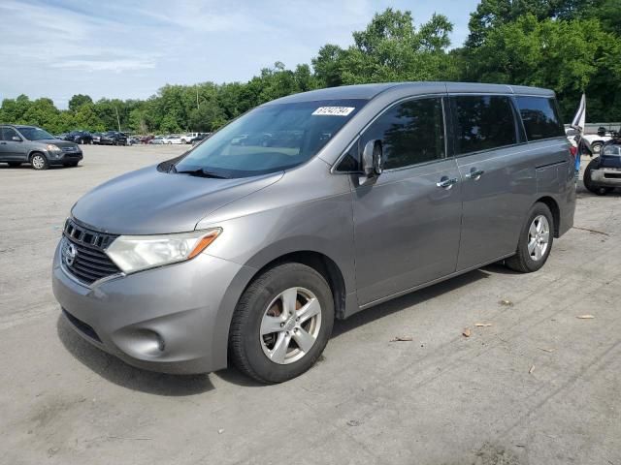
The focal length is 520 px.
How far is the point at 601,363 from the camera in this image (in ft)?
11.3

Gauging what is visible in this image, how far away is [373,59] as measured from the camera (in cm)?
6200

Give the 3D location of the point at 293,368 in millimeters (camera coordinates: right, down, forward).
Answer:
(-107, 860, 3256)

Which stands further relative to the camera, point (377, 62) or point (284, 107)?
point (377, 62)

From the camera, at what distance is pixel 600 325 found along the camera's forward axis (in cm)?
406

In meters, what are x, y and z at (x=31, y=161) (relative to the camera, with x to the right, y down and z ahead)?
(-10.54, -2.70, 19.52)

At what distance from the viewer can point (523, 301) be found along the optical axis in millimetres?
4613

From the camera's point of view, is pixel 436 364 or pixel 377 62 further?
pixel 377 62

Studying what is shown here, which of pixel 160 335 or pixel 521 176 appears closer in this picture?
pixel 160 335

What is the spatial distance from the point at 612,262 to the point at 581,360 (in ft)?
9.24

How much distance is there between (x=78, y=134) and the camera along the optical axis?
208ft

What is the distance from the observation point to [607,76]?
45.9m

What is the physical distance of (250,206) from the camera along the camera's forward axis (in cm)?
299

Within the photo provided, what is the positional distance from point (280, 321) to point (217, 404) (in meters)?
0.61

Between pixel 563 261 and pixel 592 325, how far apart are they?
195 cm

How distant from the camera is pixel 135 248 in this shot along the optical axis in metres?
2.83

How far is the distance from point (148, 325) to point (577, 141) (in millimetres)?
9182

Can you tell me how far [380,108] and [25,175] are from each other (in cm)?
1646

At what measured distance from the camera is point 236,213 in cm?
293

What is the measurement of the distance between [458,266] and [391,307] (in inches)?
26.4

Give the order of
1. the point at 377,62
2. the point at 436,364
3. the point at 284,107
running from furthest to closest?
the point at 377,62, the point at 284,107, the point at 436,364

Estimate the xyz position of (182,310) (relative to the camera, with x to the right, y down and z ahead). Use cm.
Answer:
(-69, 42, 277)

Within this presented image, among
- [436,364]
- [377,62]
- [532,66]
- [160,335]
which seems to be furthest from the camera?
[377,62]
